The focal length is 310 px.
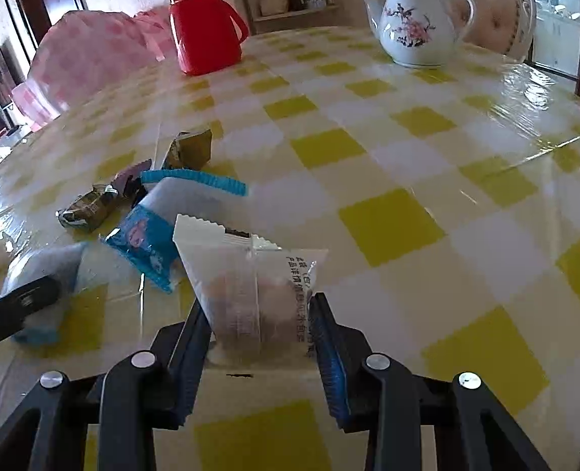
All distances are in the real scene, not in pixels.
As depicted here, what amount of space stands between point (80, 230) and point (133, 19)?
132.4 centimetres

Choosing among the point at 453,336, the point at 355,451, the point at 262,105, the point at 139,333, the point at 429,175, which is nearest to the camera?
the point at 355,451

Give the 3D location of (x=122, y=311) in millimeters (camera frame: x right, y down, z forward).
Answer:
(-108, 51, 178)

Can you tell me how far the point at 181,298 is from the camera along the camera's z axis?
18.1cm

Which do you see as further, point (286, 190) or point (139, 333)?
point (286, 190)

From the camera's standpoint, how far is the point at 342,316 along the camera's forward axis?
15.7cm

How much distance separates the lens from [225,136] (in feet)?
1.069

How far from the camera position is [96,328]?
0.555 ft

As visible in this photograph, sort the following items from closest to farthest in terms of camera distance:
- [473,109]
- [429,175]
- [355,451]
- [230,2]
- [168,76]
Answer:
[355,451] < [429,175] < [473,109] < [168,76] < [230,2]

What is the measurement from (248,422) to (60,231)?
267 millimetres

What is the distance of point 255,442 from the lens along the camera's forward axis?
117mm

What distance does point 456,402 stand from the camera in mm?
61

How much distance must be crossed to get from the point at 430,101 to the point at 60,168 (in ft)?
1.735

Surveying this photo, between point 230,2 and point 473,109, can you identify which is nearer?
point 473,109

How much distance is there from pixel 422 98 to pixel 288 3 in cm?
104.7

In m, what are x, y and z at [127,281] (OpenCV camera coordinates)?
(-0.113, 0.033, 0.196)

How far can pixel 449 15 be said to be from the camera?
1.093 feet

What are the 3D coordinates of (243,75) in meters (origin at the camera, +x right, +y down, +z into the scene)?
(-0.077, -0.282, 0.495)

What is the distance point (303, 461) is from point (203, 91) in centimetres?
51.7

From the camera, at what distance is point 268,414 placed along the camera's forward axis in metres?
0.126

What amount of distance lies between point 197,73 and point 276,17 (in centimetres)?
70.8

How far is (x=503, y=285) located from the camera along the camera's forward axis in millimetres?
149
